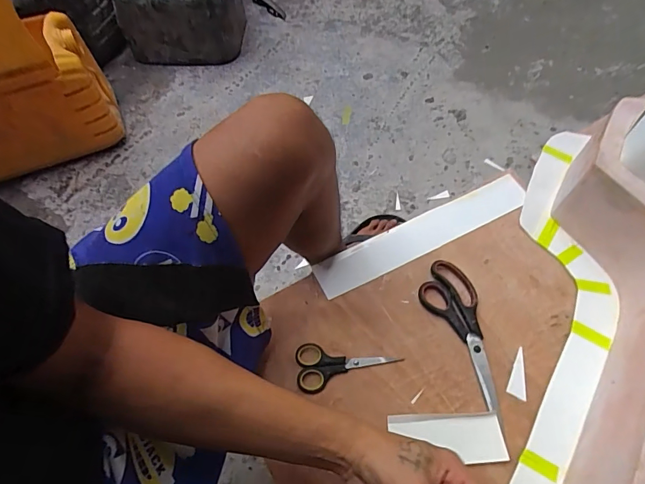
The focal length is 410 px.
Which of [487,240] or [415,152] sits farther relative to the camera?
[415,152]

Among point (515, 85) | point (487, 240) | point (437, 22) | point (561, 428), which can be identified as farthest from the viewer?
point (437, 22)

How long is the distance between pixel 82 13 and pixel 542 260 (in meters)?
1.216

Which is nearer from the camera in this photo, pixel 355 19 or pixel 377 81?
pixel 377 81

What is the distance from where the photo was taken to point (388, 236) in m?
0.620

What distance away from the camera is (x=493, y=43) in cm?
119.4

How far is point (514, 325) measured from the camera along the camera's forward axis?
0.554 meters

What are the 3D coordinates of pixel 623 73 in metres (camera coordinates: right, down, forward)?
(0.819, -0.457, 1.112)

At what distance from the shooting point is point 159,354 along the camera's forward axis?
351 mm

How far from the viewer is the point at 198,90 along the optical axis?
3.743ft

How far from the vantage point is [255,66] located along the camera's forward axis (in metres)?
1.165

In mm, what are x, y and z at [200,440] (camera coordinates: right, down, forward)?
(-107, 174, 358)

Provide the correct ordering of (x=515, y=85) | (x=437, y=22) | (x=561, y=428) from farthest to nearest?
(x=437, y=22) > (x=515, y=85) > (x=561, y=428)

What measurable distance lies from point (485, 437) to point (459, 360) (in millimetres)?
92

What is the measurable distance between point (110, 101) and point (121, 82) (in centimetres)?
20.9

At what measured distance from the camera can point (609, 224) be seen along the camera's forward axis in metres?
0.543

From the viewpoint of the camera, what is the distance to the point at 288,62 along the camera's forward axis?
1.189 m

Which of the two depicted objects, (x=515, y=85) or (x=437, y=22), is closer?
(x=515, y=85)

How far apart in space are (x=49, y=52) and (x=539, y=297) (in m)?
0.993

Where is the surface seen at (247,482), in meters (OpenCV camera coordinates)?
(-0.124, 0.399, 0.678)

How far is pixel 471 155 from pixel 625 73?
52.6 centimetres

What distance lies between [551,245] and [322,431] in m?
0.449

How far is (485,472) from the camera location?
0.466m
